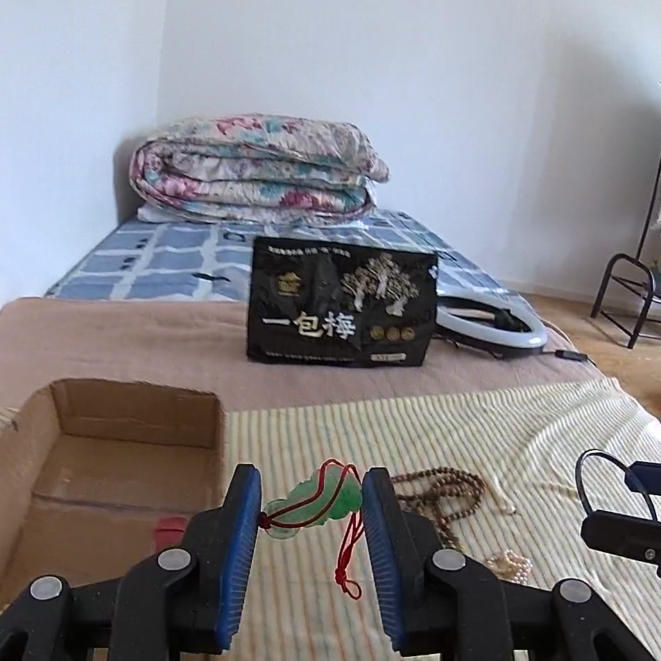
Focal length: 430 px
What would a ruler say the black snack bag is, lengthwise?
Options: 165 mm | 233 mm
233 mm
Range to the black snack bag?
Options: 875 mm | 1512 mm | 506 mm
506 mm
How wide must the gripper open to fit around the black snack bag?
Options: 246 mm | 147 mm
147 mm
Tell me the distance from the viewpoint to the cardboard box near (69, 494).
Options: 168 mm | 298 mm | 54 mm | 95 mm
298 mm
